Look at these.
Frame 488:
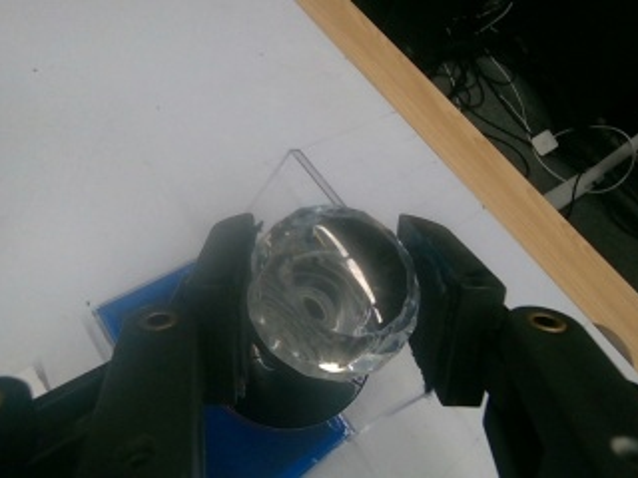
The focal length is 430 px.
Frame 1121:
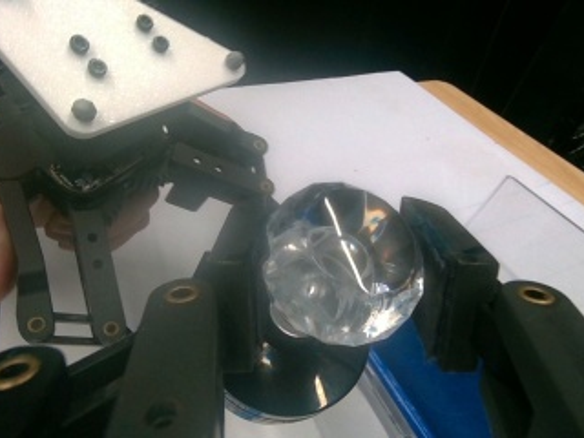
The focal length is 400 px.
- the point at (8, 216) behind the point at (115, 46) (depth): 38 millimetres
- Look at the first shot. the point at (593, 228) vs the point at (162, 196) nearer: The point at (162, 196)
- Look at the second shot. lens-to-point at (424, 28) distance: 1239 millimetres
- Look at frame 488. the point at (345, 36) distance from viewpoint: 482 millimetres
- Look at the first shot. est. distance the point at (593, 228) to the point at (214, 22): 1595 millimetres
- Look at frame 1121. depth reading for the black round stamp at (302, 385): 93 millimetres
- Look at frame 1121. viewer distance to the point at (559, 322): 62 millimetres
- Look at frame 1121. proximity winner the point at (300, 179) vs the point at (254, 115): The point at (300, 179)
